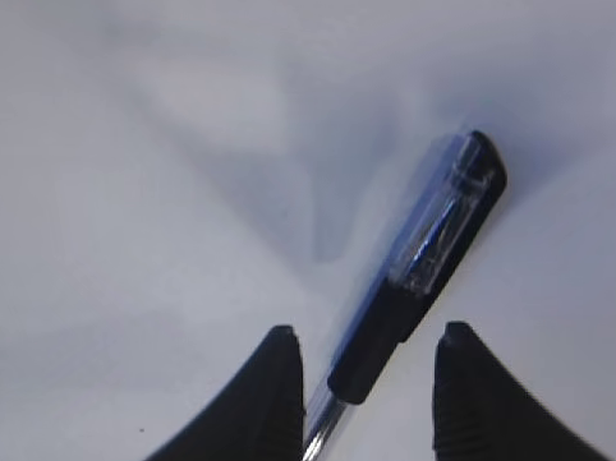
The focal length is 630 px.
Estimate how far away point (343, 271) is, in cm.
14.5
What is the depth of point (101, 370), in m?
0.151
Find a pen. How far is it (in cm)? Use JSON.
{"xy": [433, 241], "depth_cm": 13.6}
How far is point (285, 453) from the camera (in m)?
0.096
